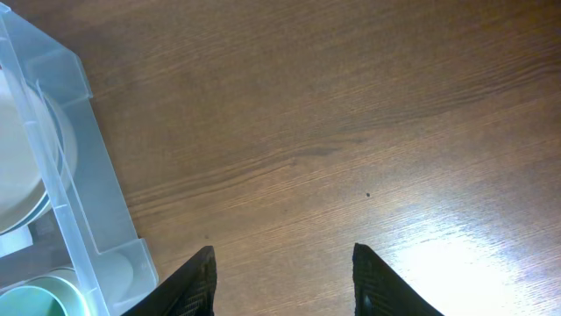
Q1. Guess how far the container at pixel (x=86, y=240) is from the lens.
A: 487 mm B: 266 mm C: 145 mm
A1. B: 266 mm

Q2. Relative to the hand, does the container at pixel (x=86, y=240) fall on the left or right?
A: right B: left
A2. B: left

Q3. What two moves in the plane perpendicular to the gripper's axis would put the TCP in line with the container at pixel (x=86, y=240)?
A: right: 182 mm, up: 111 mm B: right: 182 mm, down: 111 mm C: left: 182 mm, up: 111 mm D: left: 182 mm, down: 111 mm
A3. D: left: 182 mm, down: 111 mm

